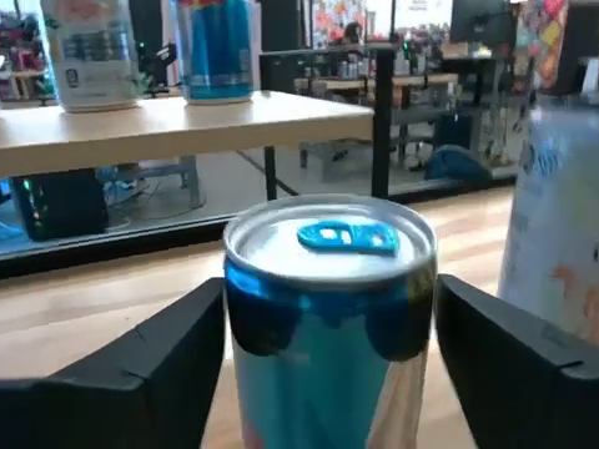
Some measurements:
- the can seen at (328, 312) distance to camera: 8.0 cm
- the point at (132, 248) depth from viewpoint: 40.2 cm
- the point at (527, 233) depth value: 18.1 cm
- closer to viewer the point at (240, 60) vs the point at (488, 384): the point at (488, 384)
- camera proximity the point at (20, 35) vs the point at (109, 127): the point at (109, 127)
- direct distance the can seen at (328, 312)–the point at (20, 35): 379.4 cm
